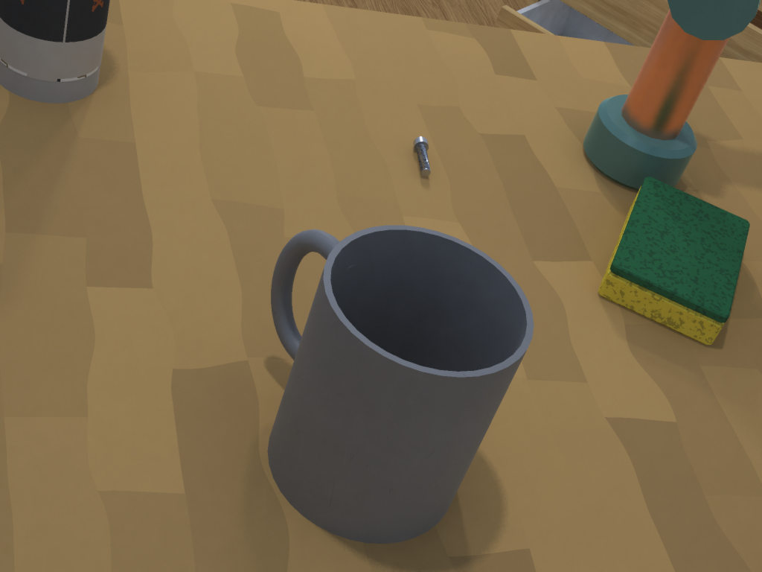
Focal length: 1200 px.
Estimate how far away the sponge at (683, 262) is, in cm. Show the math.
Physical span ≈ 7.3 cm
Endpoints: (620, 234), (735, 286)
Span in pixels = √((735 - 620)² + (286 - 234)²) = 126 px
Depth = focal length · physical span / span in pixels = 1200 · 7.3 / 126 = 69.5 cm
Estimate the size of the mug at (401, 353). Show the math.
Physical span ≈ 13.7 cm
Endpoints: (398, 541), (404, 225)
Span in pixels = √((404 - 398)² + (541 - 225)²) = 316 px
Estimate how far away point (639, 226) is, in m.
0.72
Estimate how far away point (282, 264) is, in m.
0.54
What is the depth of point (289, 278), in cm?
54.7
